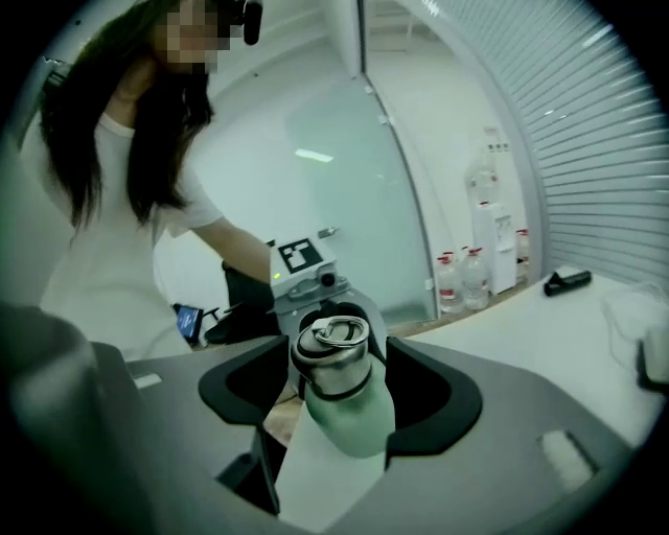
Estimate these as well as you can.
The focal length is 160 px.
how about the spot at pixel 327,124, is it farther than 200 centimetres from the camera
Nope
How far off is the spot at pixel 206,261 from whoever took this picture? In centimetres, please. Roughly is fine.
172 centimetres
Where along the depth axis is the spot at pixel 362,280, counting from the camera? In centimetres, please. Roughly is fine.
140 centimetres
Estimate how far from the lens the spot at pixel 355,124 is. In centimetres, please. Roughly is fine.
108 centimetres
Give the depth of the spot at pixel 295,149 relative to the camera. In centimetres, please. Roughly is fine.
129 centimetres
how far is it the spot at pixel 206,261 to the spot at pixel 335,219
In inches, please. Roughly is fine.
69 inches
